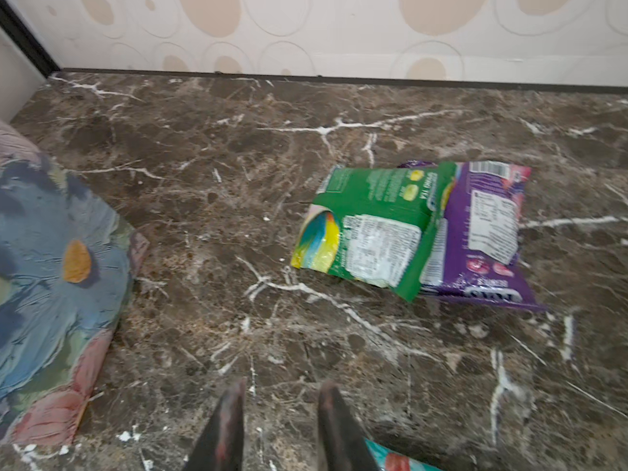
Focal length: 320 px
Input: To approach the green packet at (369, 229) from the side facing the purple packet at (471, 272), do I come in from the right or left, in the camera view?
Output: Right.
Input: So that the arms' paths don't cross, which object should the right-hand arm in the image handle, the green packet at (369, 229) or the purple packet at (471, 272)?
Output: The purple packet.
